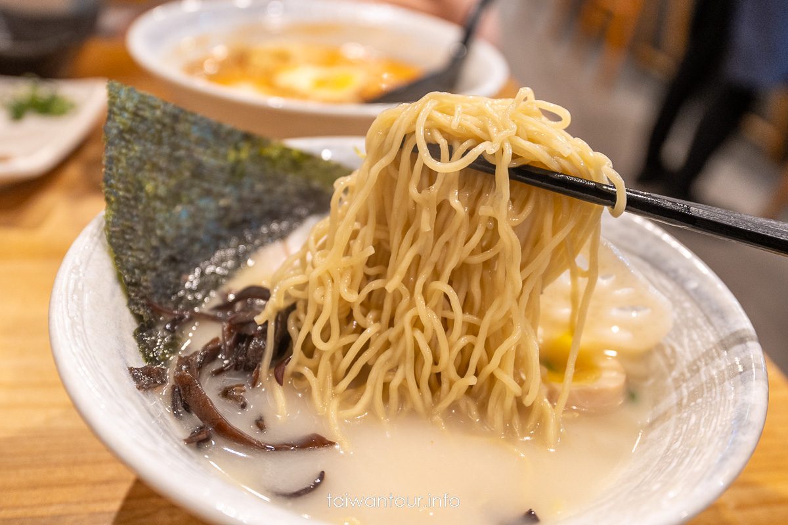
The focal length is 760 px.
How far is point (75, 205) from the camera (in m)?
0.314
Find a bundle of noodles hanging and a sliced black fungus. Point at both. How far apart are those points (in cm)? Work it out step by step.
Bundle of noodles hanging: pixel (444, 268), depth ≈ 21.5 cm
Sliced black fungus: pixel (214, 415), depth ≈ 19.5 cm
Offset in the image plane ≈ 7.1 cm
Depth offset = 21.5 - 19.5 = 2.0 cm
Straight-line distance = √(offset in the image plane² + depth offset²) = √(7.1² + 2.0²) = 7.4 cm
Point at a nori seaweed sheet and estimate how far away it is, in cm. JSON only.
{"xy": [193, 202], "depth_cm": 25.5}
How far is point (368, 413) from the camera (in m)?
0.212
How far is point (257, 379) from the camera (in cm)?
21.8
